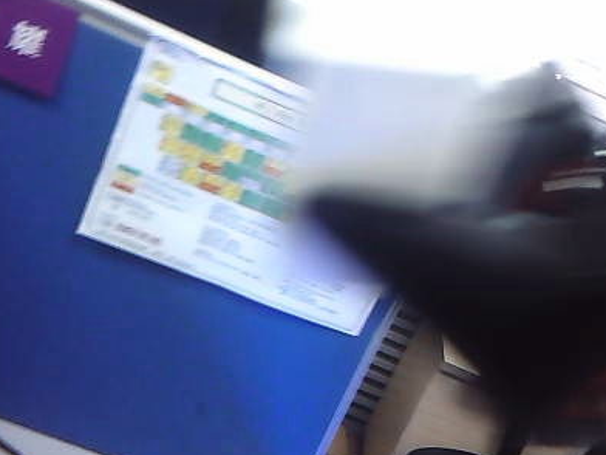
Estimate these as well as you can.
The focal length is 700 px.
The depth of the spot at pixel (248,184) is 674 millimetres.
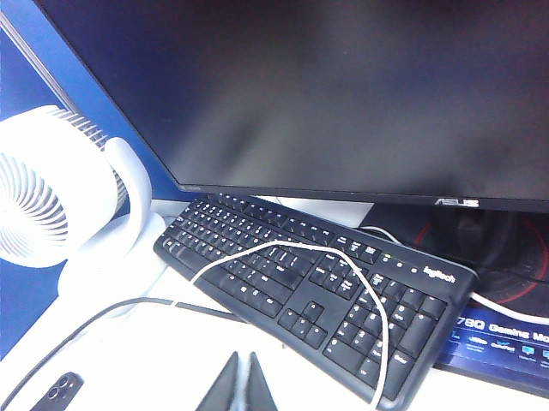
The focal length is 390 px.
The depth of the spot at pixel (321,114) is 288 millimetres.
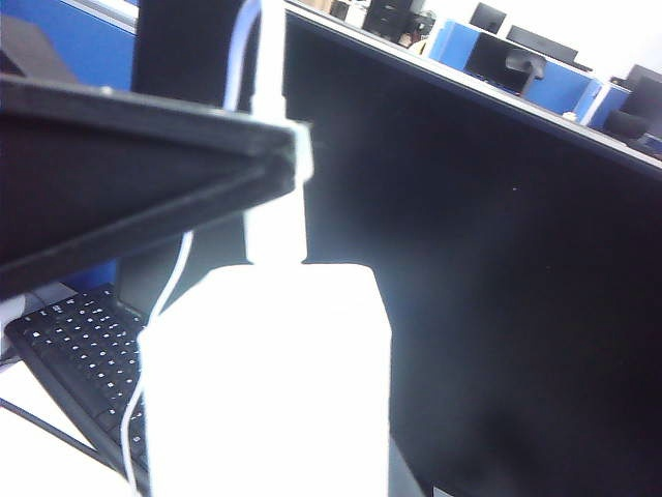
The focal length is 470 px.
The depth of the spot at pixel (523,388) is 391 millimetres.
